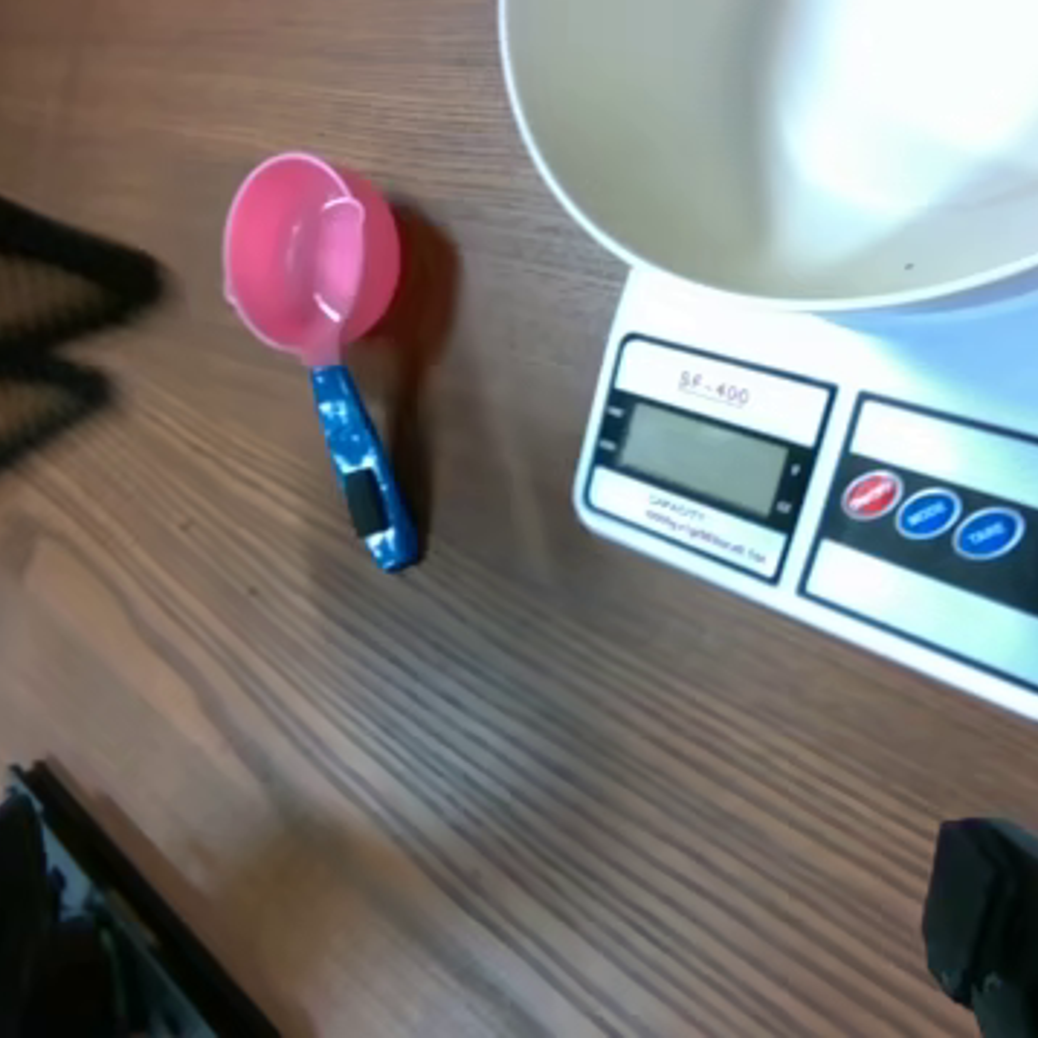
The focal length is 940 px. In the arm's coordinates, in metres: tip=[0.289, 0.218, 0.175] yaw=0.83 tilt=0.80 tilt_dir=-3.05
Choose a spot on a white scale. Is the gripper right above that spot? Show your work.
White scale: at (920, 474)
Spot straight below the gripper: (938, 694)
Gap right in the image ~ 0.002 m
Gap up in the image ~ 0.054 m
Image right, in the arm's axes = (cos(yaw), sin(yaw)) = (cos(0.83), sin(0.83)) = (0.675, 0.738)
Image up, in the arm's axes = (-sin(yaw), cos(yaw)) = (-0.738, 0.675)
Move = gap right * image right + gap up * image up = 0.002 * (0.675, 0.738) + 0.054 * (-0.738, 0.675) = (-0.039, 0.038) m
Target = tip + move = (0.289, 0.218) + (-0.039, 0.038) = (0.250, 0.256) m
Distance to move = sqrt((-0.039)**2 + 0.038**2) = 0.054 m
Lined up (within 0.02 m)? 0.054 >= 0.02, so no
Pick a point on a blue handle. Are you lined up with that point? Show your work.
Blue handle: at (366, 474)
Spot straight below the gripper: (938, 694)
Gap right in the image ~ -0.194 m
Gap up in the image ~ 0.069 m
Image right, in the arm's axes = (cos(yaw), sin(yaw)) = (cos(0.83), sin(0.83)) = (0.675, 0.738)
Image up, in the arm's axes = (-sin(yaw), cos(yaw)) = (-0.738, 0.675)
Move = gap right * image right + gap up * image up = -0.194 * (0.675, 0.738) + 0.069 * (-0.738, 0.675) = (-0.182, -0.097) m
Target = tip + move = (0.289, 0.218) + (-0.182, -0.097) = (0.107, 0.121) m
Distance to move = sqrt((-0.182)**2 + (-0.097)**2) = 0.206 m
Lined up (within 0.02 m)? 0.206 >= 0.02, so no
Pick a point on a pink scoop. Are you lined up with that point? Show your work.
Pink scoop: at (314, 242)
Spot straight below the gripper: (938, 694)
Gap right in the image ~ -0.228 m
Gap up in the image ~ 0.167 m
Image right, in the arm's axes = (cos(yaw), sin(yaw)) = (cos(0.83), sin(0.83)) = (0.675, 0.738)
Image up, in the arm's axes = (-sin(yaw), cos(yaw)) = (-0.738, 0.675)
Move = gap right * image right + gap up * image up = -0.228 * (0.675, 0.738) + 0.167 * (-0.738, 0.675) = (-0.277, -0.056) m
Target = tip + move = (0.289, 0.218) + (-0.277, -0.056) = (0.012, 0.162) m
Distance to move = sqrt((-0.277)**2 + (-0.056)**2) = 0.283 m
Lined up (within 0.02 m)? 0.283 >= 0.02, so no
